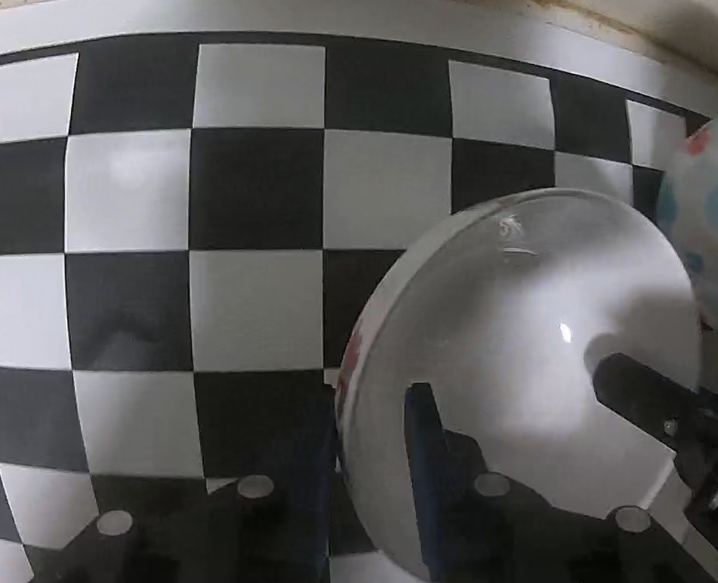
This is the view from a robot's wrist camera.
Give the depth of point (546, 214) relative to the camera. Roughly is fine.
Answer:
~14 cm
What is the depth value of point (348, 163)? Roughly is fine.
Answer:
~15 cm
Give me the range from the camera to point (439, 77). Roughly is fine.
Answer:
~15 cm
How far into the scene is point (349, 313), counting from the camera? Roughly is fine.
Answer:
~15 cm
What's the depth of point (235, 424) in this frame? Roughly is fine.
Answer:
~15 cm
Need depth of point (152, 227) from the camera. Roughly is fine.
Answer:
~14 cm
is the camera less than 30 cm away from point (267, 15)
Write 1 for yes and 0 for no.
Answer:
1
